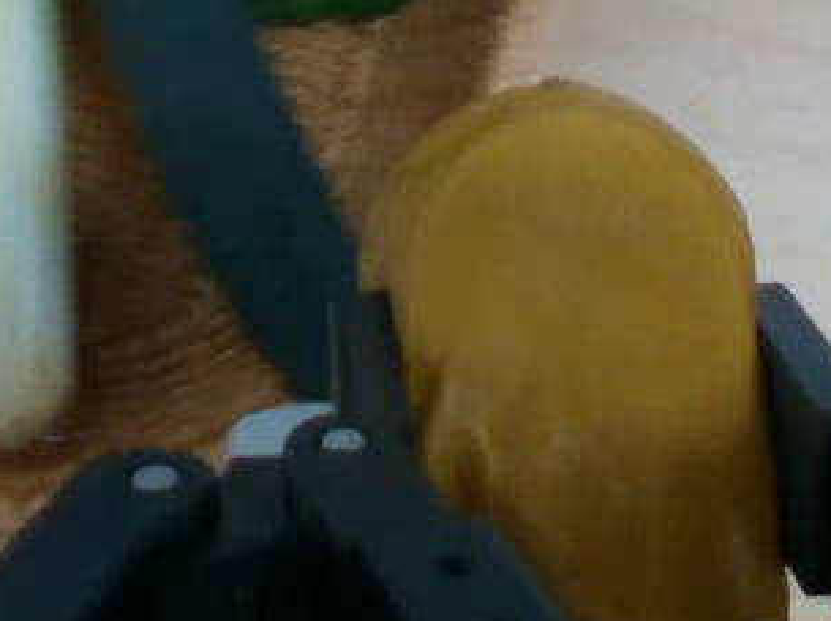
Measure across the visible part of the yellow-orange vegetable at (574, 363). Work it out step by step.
Actual size ≈ 3.6 cm
Edge pixels: (407, 380), (754, 345)
Apparent size = √((754 − 407)² + (380 − 345)²) = 349 px
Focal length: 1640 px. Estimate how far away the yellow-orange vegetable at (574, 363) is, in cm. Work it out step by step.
Depth = focal length × actual size / apparent size = 1640 × 3.6 / 349 = 16.9 cm
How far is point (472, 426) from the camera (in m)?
0.167
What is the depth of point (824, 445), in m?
0.155
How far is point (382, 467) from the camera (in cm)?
13.7
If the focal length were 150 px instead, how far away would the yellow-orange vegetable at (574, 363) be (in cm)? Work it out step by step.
Depth = focal length × actual size / apparent size = 150 × 3.6 / 349 = 1.5 cm
